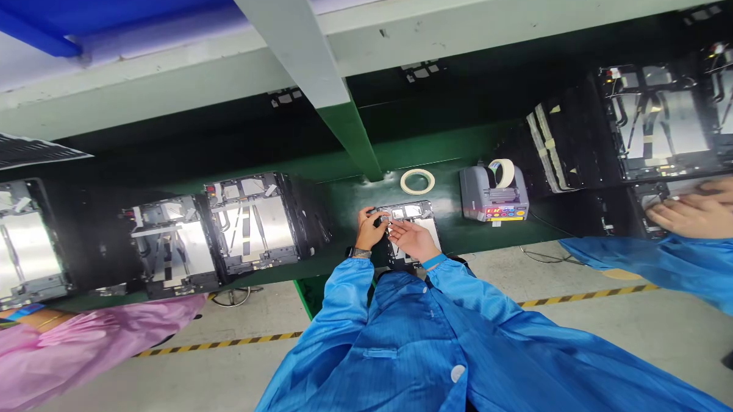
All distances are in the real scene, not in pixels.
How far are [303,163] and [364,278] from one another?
22.22 inches

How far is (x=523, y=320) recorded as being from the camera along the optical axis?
0.276 meters

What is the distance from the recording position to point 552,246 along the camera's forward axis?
113.2cm

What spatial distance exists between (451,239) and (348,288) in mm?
344

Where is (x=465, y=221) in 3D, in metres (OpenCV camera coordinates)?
(0.301, 0.064, 0.549)

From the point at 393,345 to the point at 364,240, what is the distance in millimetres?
276

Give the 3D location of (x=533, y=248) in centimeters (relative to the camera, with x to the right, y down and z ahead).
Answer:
(112.7, 38.1, 115.1)

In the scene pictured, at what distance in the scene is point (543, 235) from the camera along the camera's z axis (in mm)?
510

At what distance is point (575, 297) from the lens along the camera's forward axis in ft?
3.788

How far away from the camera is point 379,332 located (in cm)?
29.0

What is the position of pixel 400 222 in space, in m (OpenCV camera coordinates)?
(0.097, 0.063, 0.521)

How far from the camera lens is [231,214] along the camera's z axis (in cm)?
41.6

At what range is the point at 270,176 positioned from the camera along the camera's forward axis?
40.7 cm

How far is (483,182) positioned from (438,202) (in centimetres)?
15.5

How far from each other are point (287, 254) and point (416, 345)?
0.940ft

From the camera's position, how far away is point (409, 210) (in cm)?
53.1

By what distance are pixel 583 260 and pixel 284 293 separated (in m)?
1.820

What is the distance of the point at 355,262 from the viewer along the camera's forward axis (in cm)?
44.2
